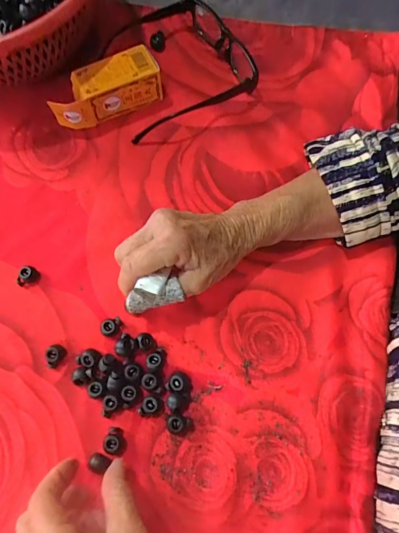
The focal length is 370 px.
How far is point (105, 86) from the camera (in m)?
0.360
